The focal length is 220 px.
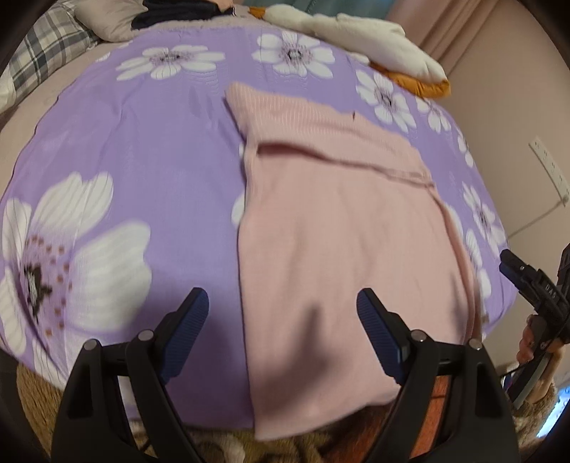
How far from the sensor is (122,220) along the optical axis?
0.460 feet

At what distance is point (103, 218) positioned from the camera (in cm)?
13.5

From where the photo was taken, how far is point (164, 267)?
0.137m

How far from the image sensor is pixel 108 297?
11.0 cm

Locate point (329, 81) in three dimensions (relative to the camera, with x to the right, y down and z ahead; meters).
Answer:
(0.107, -0.373, 0.439)

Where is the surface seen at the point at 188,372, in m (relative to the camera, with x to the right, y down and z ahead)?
(-0.063, 0.091, 0.110)

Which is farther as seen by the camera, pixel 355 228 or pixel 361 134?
pixel 361 134

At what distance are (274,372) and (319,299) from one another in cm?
6.5

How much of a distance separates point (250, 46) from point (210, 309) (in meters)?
0.622

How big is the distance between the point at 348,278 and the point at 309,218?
0.065 m

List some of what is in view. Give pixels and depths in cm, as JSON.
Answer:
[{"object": "purple bedspread", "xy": [142, 150], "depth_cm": 17.9}, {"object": "pale pink garment", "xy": [341, 228], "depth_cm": 20.9}]

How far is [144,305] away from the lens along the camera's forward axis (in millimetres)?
119

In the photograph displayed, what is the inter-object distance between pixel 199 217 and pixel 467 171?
35.49 inches

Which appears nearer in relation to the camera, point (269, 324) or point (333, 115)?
point (269, 324)

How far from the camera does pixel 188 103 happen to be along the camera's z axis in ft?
0.790

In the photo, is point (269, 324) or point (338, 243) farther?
point (338, 243)

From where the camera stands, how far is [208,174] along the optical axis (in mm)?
192

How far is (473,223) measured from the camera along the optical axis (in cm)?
38.9
